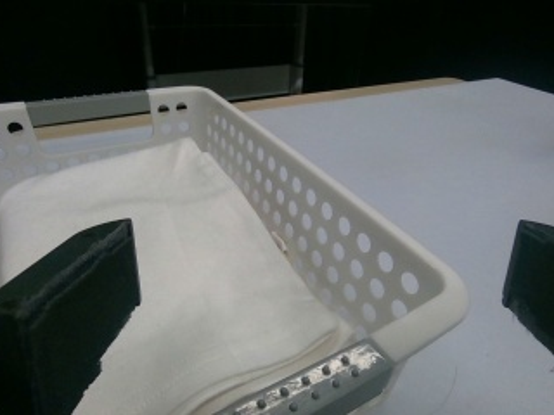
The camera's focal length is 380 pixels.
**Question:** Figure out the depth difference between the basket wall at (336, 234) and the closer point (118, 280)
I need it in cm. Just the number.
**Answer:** 10.7

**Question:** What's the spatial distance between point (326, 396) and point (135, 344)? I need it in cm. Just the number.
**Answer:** 12.7

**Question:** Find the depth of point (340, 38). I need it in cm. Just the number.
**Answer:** 188.5

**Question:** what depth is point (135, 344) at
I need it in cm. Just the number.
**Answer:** 18.7

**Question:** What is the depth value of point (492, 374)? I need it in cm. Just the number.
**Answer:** 18.4

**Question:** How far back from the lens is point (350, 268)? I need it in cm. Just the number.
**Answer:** 18.0

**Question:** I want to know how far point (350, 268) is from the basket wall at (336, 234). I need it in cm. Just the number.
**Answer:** 1.8

